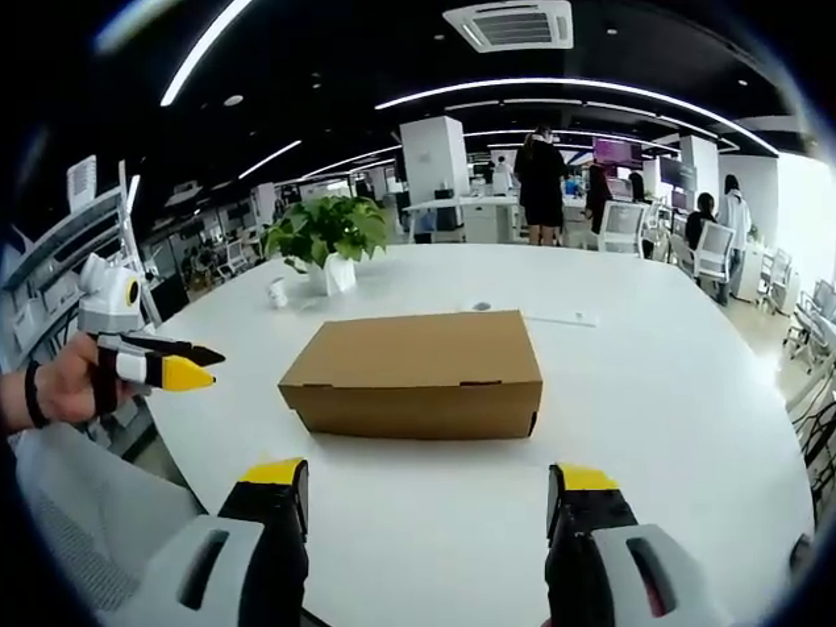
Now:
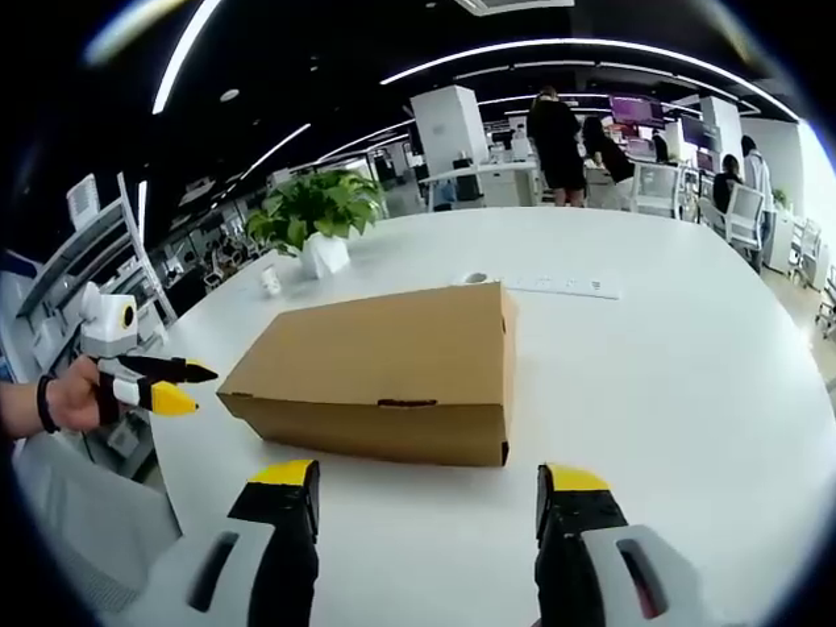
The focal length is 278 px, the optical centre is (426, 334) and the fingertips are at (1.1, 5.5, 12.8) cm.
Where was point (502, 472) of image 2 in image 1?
[525, 440]
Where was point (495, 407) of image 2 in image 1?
[536, 384]
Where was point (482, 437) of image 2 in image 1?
[516, 410]
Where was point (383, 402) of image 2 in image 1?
[463, 383]
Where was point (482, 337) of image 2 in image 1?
[511, 347]
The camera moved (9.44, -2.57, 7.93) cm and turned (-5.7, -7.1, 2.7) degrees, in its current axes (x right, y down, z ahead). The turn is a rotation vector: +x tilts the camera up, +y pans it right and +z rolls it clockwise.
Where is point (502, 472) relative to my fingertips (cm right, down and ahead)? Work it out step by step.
Same point in image 1: (525, 440)
Lens distortion: too large to triangulate
Estimated depth ~ 20.2 cm
Right of the camera ~ 6.2 cm
Down from the camera ~ 11.3 cm
Offset = (right, down, depth) - fingertips = (6.2, 11.3, 20.2) - (1.1, 5.5, 12.8) = (5.1, 5.8, 7.4) cm
Is that point where the fingertips would close? no
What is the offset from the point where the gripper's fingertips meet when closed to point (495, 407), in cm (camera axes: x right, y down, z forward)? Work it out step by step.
Same point in image 1: (536, 384)
Lens distortion: too large to triangulate
Estimated depth ~ 15.5 cm
Right of the camera ~ 4.0 cm
Down from the camera ~ 4.3 cm
Offset = (right, down, depth) - fingertips = (4.0, 4.3, 15.5) - (1.1, 5.5, 12.8) = (2.9, -1.2, 2.7) cm
Is that point where the fingertips would close? no
